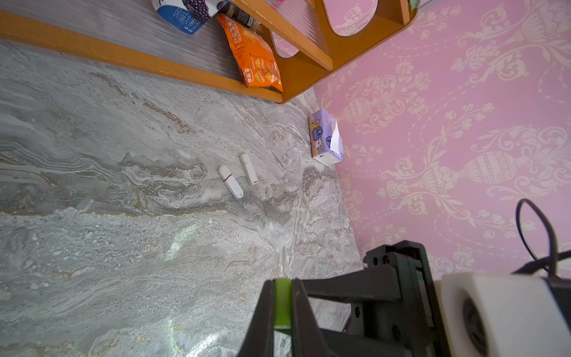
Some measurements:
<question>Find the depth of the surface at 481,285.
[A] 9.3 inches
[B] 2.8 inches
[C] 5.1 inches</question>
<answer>B</answer>
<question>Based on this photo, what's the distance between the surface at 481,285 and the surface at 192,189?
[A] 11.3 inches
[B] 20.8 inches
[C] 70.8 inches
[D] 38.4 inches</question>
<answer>A</answer>
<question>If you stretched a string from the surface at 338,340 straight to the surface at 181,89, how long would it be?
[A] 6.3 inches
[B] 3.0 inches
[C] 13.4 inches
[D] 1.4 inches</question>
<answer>C</answer>
